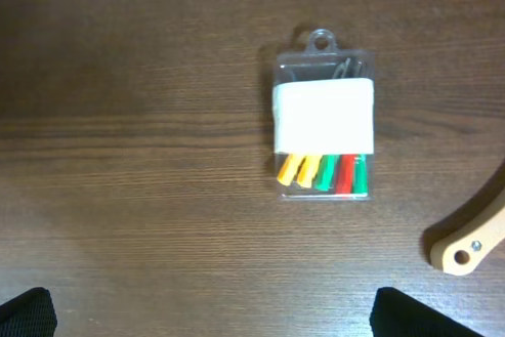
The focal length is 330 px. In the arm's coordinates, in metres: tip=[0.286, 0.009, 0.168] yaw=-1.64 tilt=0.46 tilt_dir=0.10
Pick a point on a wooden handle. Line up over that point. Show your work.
Wooden handle: at (460, 251)
Spot straight below the gripper: (226, 231)
Offset right in the image ≈ 0.175 m
Offset up in the image ≈ -0.011 m
Image right, in the arm's axes = (cos(yaw), sin(yaw)) = (cos(-1.64), sin(-1.64)) = (-0.069, -0.998)
Image up, in the arm's axes = (-sin(yaw), cos(yaw)) = (0.998, -0.069)
Move = offset right × image right + offset up × image up = 0.175 × (-0.069, -0.998) + (-0.011) × (0.998, -0.069) = (-0.023, -0.174) m
Goal = tip + move = (0.286, 0.009) + (-0.023, -0.174) = (0.263, -0.165) m
Length of the move = √((-0.023)² + (-0.174)²) = 0.176 m
Already lined up (within 0.02 m)? 0.176 ≥ 0.02, so no
